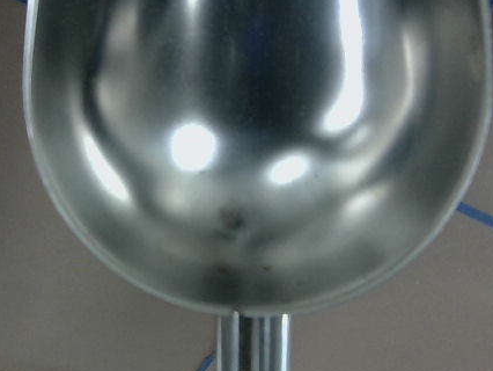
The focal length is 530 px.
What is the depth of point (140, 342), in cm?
51.2
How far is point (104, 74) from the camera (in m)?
0.124
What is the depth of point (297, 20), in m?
0.126
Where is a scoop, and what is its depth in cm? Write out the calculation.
Location: (256, 75)
Endpoints: (36, 162), (476, 162)
Span in pixels = 476 - 36 = 440 px
Physical span ~ 9.9 cm
Distance from the camera = focal length * physical span / span in pixels = 530 * 9.9 / 440 = 11.9 cm
